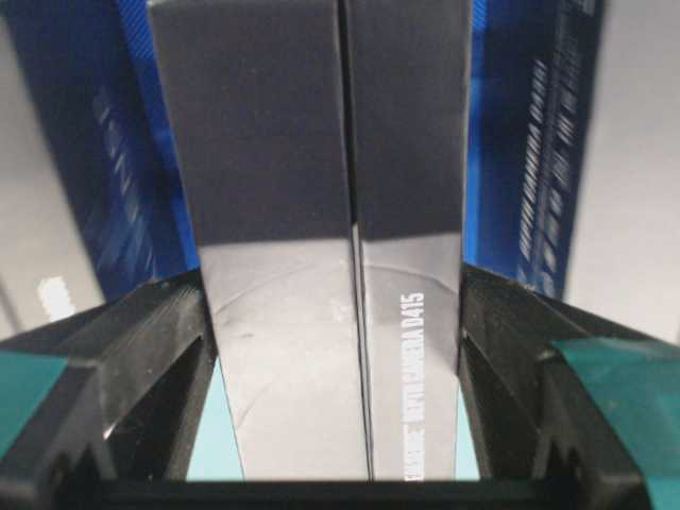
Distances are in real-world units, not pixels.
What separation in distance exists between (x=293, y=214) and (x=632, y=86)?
72mm

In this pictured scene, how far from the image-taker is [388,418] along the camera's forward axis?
0.15 meters

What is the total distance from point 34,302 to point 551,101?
12.7cm

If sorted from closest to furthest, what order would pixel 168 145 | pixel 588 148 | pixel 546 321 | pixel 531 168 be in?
pixel 546 321 < pixel 588 148 < pixel 531 168 < pixel 168 145

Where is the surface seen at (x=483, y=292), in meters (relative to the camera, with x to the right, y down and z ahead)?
(0.030, 0.008, 0.130)

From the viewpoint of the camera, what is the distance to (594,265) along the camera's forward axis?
156 millimetres

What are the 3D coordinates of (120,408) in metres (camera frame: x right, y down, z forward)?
(-0.033, 0.025, 0.106)

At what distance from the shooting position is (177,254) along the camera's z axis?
23.9 centimetres

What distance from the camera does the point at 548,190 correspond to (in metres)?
0.17

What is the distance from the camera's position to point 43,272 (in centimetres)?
14.9

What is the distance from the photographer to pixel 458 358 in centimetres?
14.4

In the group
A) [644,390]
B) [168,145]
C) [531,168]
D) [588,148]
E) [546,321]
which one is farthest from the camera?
[168,145]

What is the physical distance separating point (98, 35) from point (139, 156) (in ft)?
0.13

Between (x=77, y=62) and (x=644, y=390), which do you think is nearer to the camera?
(x=644, y=390)

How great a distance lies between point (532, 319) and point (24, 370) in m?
0.08

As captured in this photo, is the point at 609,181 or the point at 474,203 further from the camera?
the point at 474,203

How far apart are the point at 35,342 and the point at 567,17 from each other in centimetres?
12.2

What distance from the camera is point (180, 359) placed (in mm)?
141

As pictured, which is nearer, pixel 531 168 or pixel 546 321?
pixel 546 321

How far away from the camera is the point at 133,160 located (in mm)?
199

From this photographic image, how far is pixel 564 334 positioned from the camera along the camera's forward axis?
106 millimetres

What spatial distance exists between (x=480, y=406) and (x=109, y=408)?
72 millimetres

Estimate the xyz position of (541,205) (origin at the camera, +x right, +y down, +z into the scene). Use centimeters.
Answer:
(5.4, -1.1, 17.1)
